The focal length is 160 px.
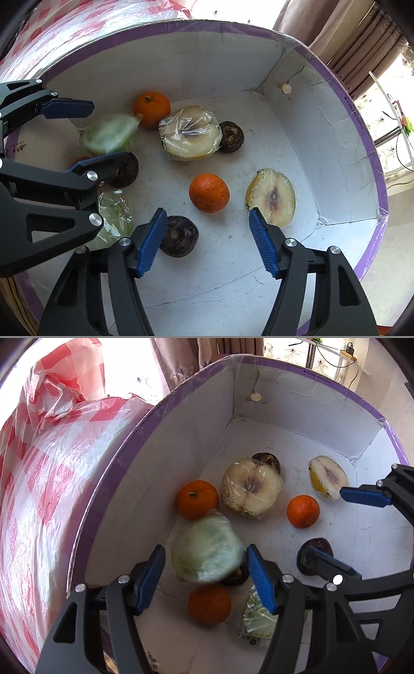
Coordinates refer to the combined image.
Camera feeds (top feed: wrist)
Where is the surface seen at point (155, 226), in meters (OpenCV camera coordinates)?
(-0.033, 0.034, 0.091)

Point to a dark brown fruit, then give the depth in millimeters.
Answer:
(179,236), 127 millimeters

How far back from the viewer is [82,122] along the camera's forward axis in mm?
152

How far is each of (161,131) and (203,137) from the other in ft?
0.14

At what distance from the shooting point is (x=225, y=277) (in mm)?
146

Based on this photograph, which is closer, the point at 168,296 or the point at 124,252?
the point at 124,252

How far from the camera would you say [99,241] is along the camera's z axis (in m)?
0.10

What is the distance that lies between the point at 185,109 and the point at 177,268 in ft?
0.56

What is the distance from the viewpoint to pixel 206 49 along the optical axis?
13.6 centimetres

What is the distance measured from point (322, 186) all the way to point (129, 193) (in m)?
0.24

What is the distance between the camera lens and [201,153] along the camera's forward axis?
151 millimetres

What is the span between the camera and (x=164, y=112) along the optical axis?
162 mm

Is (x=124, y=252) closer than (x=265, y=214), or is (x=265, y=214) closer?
(x=124, y=252)

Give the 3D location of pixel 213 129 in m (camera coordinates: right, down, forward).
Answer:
(0.005, -0.041, 0.154)

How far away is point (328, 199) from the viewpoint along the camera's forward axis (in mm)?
167

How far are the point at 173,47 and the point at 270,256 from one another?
18.9cm

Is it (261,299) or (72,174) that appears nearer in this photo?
(72,174)

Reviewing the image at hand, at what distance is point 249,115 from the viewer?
212mm
